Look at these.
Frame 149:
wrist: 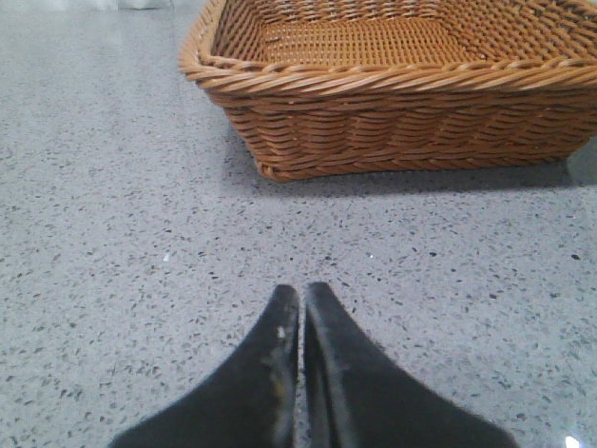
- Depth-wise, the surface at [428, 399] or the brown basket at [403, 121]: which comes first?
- The surface at [428, 399].
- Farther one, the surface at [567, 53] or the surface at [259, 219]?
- The surface at [567, 53].
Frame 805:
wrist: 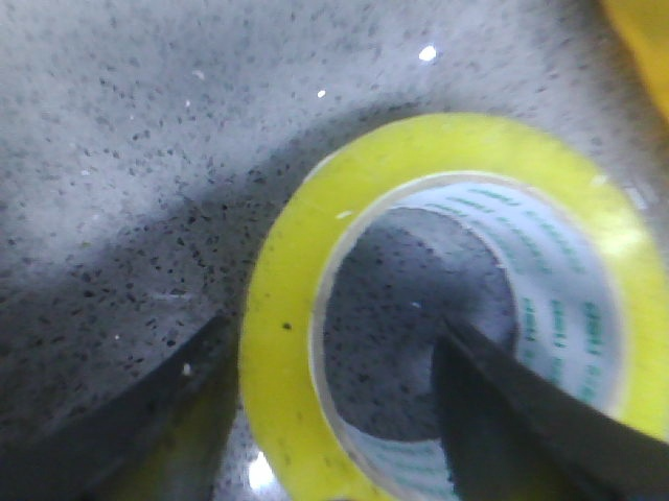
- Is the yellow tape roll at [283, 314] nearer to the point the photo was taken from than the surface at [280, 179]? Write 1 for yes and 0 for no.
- 1
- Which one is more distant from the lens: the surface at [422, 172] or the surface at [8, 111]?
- The surface at [8, 111].
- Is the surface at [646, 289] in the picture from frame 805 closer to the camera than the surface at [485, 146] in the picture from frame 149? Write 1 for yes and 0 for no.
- 1
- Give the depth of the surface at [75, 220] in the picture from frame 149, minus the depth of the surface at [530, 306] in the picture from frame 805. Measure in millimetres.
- 59 millimetres.
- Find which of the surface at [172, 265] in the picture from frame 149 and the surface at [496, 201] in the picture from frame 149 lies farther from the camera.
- The surface at [496, 201] in the picture from frame 149.
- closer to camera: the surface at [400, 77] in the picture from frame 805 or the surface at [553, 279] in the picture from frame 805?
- The surface at [553, 279] in the picture from frame 805.
